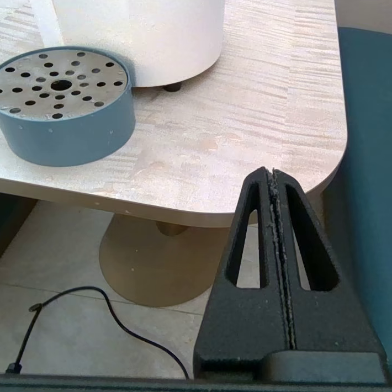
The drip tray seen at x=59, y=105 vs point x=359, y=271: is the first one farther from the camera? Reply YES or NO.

NO

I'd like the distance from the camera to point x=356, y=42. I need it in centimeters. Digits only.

107.7

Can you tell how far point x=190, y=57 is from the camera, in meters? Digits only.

0.383

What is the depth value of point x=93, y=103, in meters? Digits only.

0.307

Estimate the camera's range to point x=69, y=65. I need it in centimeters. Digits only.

35.0

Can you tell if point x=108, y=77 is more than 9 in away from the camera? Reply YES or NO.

YES

